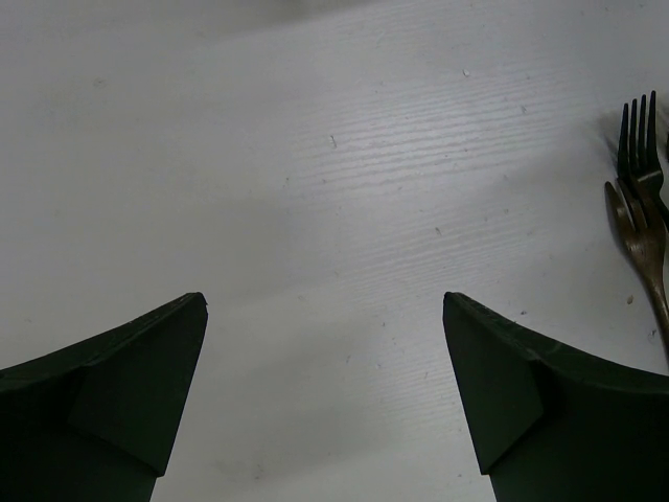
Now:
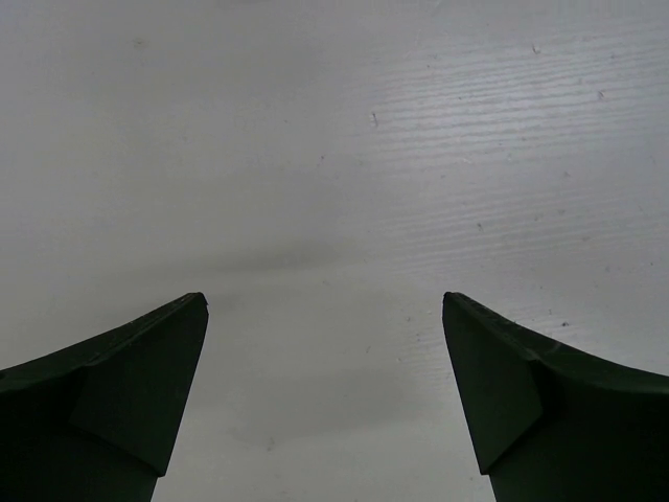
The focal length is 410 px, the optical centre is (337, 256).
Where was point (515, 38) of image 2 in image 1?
[448, 65]
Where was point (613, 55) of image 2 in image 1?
[528, 77]
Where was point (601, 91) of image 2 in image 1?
[524, 106]
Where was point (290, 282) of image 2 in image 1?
[265, 301]
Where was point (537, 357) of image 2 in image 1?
on the gripper
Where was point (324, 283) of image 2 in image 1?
[299, 299]
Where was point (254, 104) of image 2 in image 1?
[218, 133]
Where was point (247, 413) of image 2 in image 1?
[231, 442]
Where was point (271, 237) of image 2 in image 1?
[243, 259]
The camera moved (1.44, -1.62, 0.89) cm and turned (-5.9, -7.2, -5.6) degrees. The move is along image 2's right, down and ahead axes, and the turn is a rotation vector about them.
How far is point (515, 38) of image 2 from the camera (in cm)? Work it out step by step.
In image 1: (448, 65)
Lens distortion: small
Corrected for the turn = (448, 65) rotated by (5.9, 7.2, 5.6) degrees = (536, 16)
Parallax in y = 16 - 38 = -22 px
Pixels from centre = 16 - 256 = -240 px
Depth = (focal length × move down - pixels from centre × move ahead) / parallax = (410 × (-1.62) - (-240) × 0.89) / (-22) = (-664.2 - (-213.6)) / (-22) = -450.6 / (-22) = 20.5 cm
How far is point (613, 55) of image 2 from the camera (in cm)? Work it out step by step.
In image 1: (528, 77)
Lens distortion: small
Corrected for the turn = (528, 77) rotated by (5.9, 7.2, 5.6) degrees = (629, 33)
Parallax in y = 33 - 55 = -22 px
Pixels from centre = 33 - 256 = -223 px
Depth = (focal length × move down - pixels from centre × move ahead) / parallax = (410 × (-1.62) - (-223) × 0.89) / (-22) = (-664.2 - (-198.47)) / (-22) = -465.73 / (-22) = 21.2 cm
